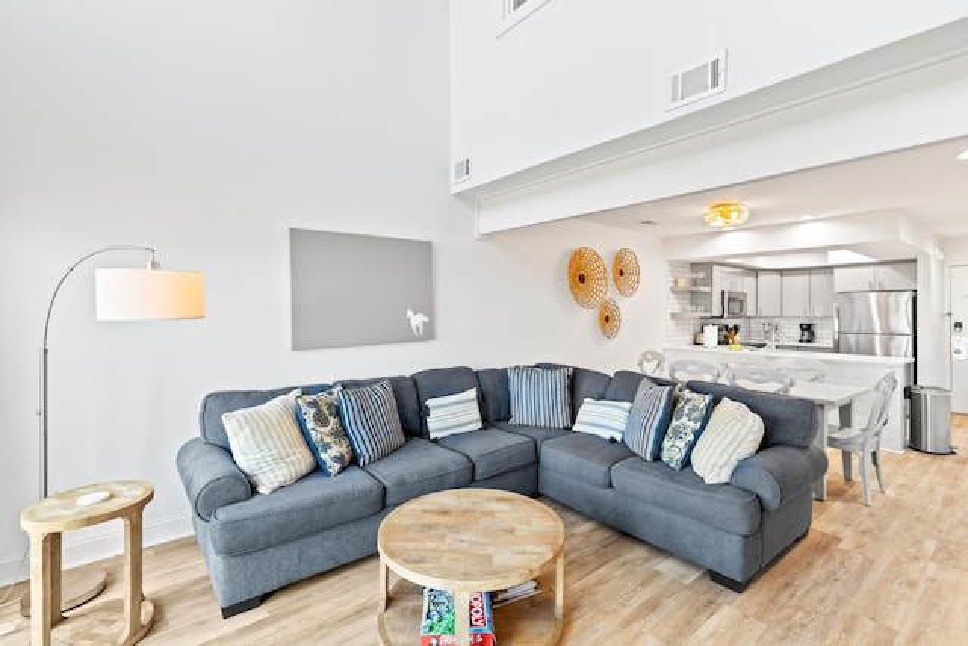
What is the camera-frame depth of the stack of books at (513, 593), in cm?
217.8
